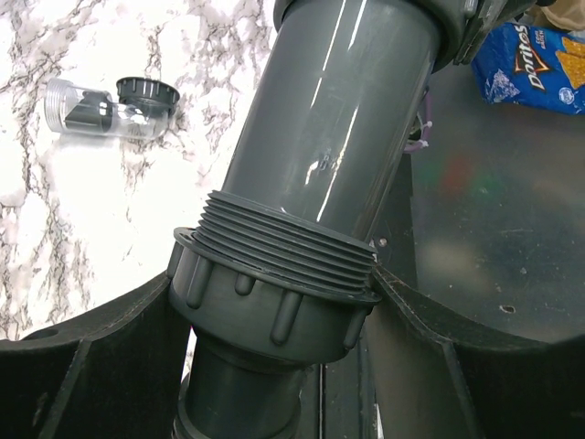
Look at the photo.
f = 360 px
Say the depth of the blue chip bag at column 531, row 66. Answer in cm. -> 59.0
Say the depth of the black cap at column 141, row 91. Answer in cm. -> 38.7
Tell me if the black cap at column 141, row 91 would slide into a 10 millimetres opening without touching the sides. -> No
